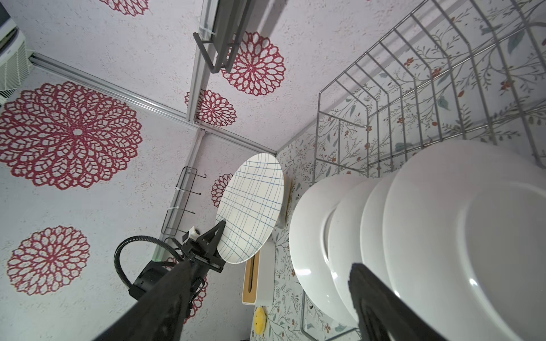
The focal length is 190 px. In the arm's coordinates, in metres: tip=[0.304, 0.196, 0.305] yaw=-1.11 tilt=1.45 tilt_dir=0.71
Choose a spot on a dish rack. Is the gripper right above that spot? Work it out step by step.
Dish rack: pixel (450, 78)
Spot straight below the gripper: (427, 305)
Gap right in the image ≈ 0.125 m
Gap up in the image ≈ 0.291 m
Image right, in the arm's axes = (cos(yaw), sin(yaw)) = (cos(-1.11), sin(-1.11)) = (0.445, -0.896)
Image up, in the arm's axes = (-sin(yaw), cos(yaw)) = (0.896, 0.445)
Move = gap right · image right + gap up · image up = 0.125 · (0.445, -0.896) + 0.291 · (0.896, 0.445) = (0.316, 0.017) m
New position = tip + move = (0.304, 0.196) + (0.316, 0.017) = (0.620, 0.213) m
Distance to move = √(0.316² + 0.017²) = 0.316 m
Lined up (within 0.02 m)? 0.316 ≥ 0.02, so no
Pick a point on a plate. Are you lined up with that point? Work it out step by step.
Plate: pixel (317, 204)
Spot straight below the gripper: (427, 305)
Gap right in the image ≈ -0.089 m
Gap up in the image ≈ 0.143 m
Image right, in the arm's axes = (cos(yaw), sin(yaw)) = (cos(-1.11), sin(-1.11)) = (0.445, -0.896)
Image up, in the arm's axes = (-sin(yaw), cos(yaw)) = (0.896, 0.445)
Move = gap right · image right + gap up · image up = -0.089 · (0.445, -0.896) + 0.143 · (0.896, 0.445) = (0.089, 0.143) m
New position = tip + move = (0.304, 0.196) + (0.089, 0.143) = (0.393, 0.339) m
Distance to move = √(0.089² + 0.143²) = 0.168 m
Lined up (within 0.02 m)? 0.168 ≥ 0.02, so no
